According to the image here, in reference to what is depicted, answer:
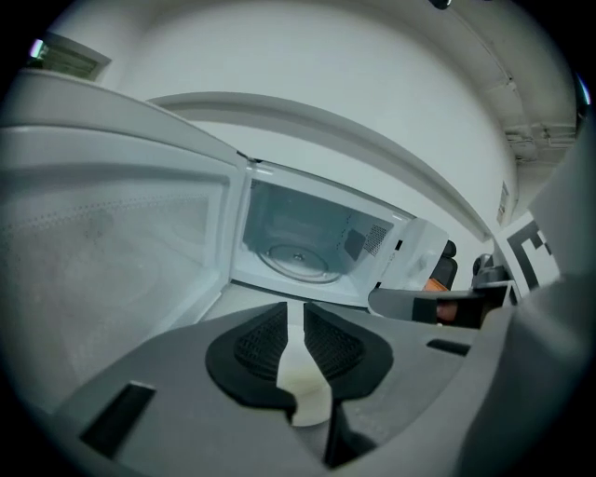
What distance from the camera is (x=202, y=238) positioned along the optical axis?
0.547 feet

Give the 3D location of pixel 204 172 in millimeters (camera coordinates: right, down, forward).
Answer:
(-95, -66, 122)

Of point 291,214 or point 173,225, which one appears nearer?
point 173,225

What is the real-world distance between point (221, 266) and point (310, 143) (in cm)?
93.1

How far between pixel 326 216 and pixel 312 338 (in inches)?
17.80

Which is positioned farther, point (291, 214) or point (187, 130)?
point (291, 214)

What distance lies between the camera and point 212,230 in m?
0.182

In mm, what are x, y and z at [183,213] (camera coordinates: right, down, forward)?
(-118, -24, 123)

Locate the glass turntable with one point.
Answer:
(297,263)

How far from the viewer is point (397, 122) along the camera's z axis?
64.2 cm

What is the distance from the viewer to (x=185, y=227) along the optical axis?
132 mm

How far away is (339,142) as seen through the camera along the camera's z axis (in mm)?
826

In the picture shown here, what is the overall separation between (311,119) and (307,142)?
160 millimetres

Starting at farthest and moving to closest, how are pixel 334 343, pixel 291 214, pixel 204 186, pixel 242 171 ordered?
pixel 291 214 → pixel 242 171 → pixel 204 186 → pixel 334 343

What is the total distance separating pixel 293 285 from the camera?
0.937 ft

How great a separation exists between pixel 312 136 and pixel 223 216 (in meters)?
0.916

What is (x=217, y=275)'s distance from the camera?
0.711ft

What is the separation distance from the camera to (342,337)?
0.067 m
